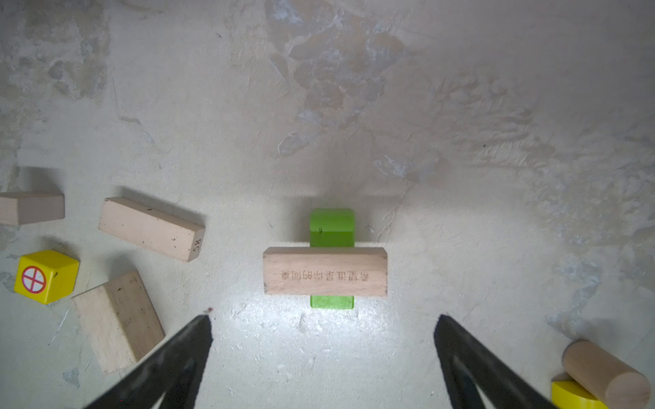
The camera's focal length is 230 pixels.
Prompt: if the hand moves 2.3cm straight ahead, does it still fall short of the small tan cube located at (119, 320)
Response: yep

Prompt: Which way should I jog the tool to line it up with the small tan cube located at (119, 320), left or right?
Response: Left.

